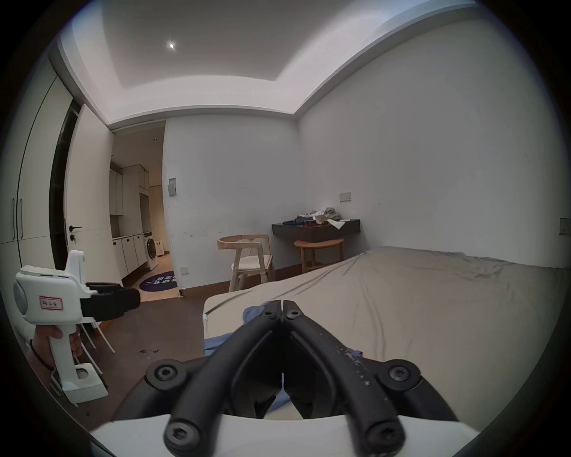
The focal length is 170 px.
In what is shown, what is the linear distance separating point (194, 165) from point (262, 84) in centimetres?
141.9

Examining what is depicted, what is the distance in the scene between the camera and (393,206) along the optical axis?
4.164 ft

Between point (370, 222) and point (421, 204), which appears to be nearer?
point (421, 204)

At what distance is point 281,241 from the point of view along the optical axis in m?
2.279

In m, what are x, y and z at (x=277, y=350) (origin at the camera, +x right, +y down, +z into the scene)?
(-0.005, 0.070, 0.081)

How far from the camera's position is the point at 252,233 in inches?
84.10

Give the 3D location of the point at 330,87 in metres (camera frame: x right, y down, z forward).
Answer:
(0.551, -1.724, 1.538)

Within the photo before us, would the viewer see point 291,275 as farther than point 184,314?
Yes

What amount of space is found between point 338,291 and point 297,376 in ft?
2.470

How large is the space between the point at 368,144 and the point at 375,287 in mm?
1333

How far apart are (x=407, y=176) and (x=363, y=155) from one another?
52.1cm

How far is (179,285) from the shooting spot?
174.9 cm

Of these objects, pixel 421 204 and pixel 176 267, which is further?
pixel 176 267

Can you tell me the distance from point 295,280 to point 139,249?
10.807 ft

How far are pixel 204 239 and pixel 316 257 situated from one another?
1.322 m

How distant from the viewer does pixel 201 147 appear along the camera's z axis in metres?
1.787

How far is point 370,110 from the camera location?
124.7 centimetres

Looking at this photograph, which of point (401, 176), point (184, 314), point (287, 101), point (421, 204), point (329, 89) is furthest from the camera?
point (287, 101)

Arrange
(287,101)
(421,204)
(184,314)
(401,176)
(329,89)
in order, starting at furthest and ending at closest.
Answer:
(287,101) → (329,89) → (184,314) → (401,176) → (421,204)

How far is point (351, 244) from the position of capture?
1.798 metres

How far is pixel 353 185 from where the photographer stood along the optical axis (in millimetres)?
1657

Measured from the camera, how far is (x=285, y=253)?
7.595 feet

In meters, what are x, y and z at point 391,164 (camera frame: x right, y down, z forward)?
(0.920, -0.560, 1.215)
